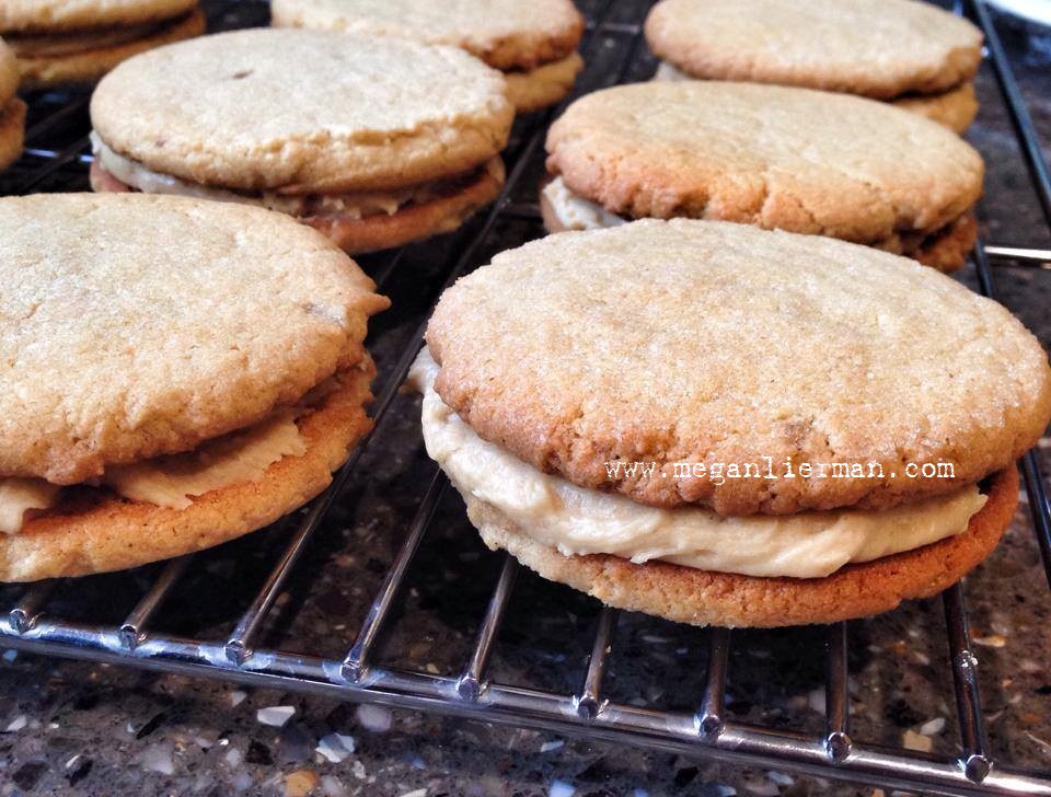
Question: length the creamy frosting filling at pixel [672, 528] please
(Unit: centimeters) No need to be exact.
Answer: 7cm

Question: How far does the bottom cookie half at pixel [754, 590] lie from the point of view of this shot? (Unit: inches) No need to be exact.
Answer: 8in

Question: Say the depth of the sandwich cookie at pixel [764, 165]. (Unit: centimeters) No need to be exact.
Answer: 27cm

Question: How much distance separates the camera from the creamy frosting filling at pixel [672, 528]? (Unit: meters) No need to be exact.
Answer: 0.20m

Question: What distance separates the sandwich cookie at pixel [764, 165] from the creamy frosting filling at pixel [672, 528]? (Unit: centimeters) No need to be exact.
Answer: 9cm

